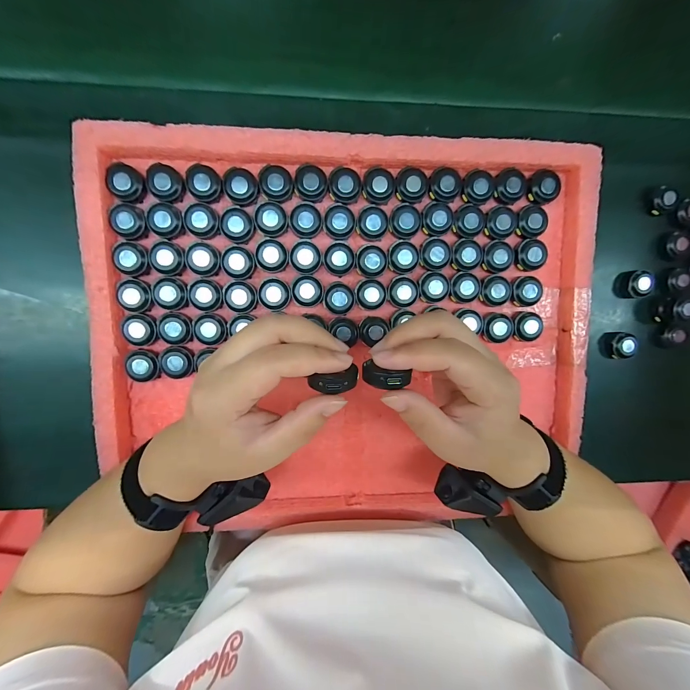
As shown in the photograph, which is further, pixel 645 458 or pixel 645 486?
pixel 645 486

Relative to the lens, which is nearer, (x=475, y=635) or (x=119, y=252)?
(x=475, y=635)

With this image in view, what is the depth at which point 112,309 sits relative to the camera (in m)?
0.27

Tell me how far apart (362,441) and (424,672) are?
165 millimetres

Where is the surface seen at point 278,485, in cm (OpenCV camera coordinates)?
(-6.6, 14.1, 30.7)

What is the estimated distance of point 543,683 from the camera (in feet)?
0.58

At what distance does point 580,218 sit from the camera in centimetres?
29.0

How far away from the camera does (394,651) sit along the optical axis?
0.616ft

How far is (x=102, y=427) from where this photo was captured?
272 mm

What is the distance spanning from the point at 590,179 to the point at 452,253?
0.475ft

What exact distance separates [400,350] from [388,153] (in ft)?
0.63

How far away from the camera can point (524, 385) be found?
1.040 ft

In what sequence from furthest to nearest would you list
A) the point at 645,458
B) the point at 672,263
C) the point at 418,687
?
the point at 645,458 → the point at 672,263 → the point at 418,687

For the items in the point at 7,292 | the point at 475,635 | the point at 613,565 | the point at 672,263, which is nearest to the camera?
the point at 475,635

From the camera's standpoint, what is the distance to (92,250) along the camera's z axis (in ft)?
0.84

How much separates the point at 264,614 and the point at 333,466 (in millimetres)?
131

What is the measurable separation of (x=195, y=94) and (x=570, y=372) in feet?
1.47

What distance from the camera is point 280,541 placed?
0.817 ft

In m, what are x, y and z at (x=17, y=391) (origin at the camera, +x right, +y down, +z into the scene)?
(-0.340, 0.048, 0.318)

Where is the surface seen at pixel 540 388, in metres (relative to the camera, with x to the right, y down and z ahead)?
(0.205, 0.046, 0.321)

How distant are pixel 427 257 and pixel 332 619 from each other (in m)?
0.29

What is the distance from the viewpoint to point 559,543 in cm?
26.8

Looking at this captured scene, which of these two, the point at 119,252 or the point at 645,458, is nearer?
the point at 119,252
